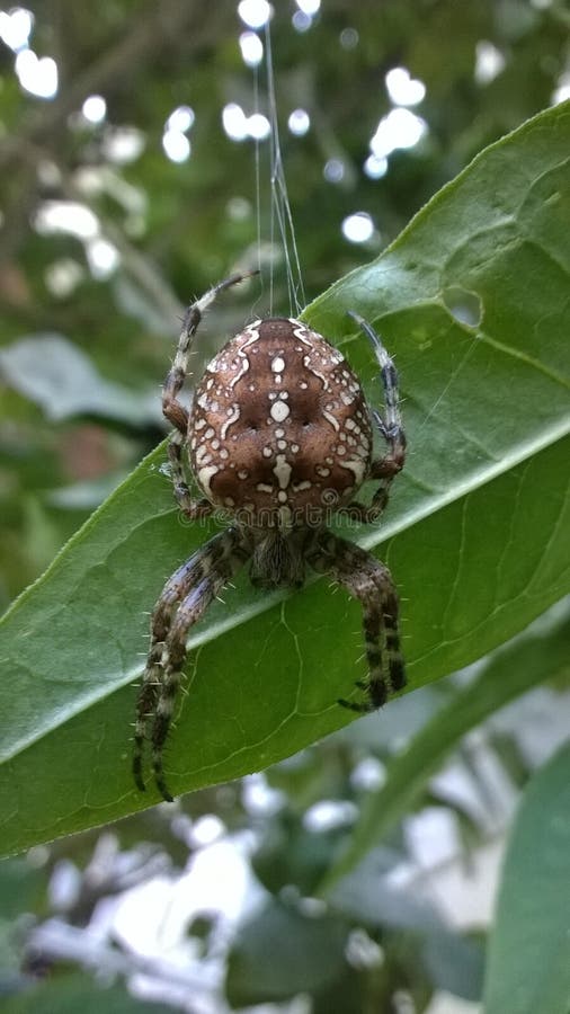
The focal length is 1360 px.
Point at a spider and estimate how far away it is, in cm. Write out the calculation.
Location: (273, 494)
Endpoints: (169, 800), (300, 322)
Span in pixels = sqrt((300 - 169)^2 + (800 - 322)^2) = 496 px
True span ≈ 3.3 cm
Depth = focal length * true span / span in pixels = 1360 * 3.3 / 496 = 9.0 cm
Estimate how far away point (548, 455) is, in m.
0.078
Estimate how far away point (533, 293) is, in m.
0.077
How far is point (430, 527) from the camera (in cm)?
7.9
